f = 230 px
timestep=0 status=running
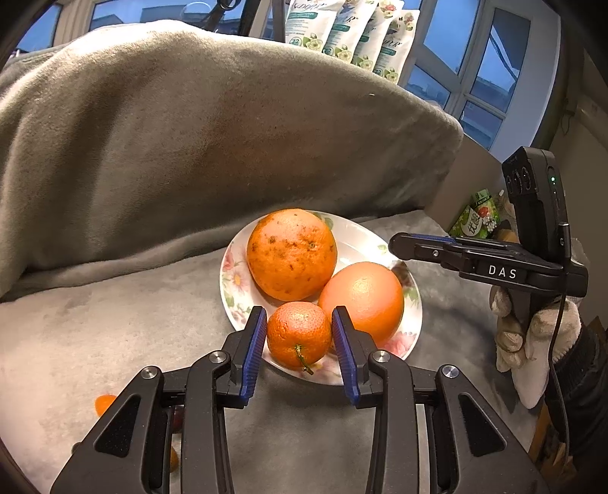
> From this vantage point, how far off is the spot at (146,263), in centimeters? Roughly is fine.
19
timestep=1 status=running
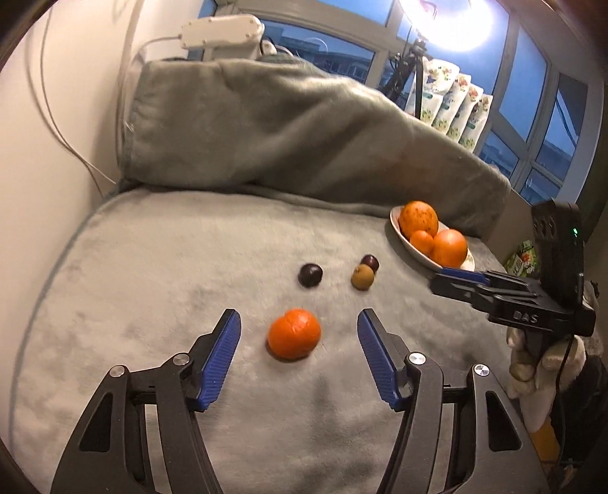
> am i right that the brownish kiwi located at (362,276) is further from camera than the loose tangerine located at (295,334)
Yes
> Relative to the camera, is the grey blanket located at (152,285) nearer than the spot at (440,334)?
Yes
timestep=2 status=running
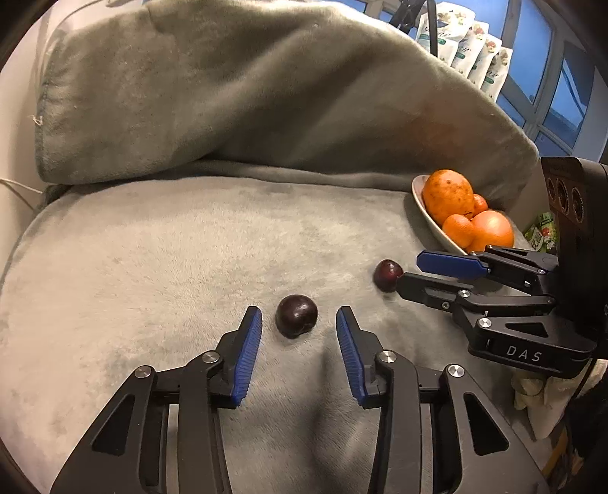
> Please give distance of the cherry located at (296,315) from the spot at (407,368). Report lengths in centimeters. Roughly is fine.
7
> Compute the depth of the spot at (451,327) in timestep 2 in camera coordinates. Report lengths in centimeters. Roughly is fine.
16
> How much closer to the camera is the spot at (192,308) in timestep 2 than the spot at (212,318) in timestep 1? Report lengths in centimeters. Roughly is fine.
5
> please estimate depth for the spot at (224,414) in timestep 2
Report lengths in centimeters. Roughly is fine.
9
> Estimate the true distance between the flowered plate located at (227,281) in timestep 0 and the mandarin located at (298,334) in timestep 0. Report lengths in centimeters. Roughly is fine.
8
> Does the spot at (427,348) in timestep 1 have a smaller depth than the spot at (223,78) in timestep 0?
No
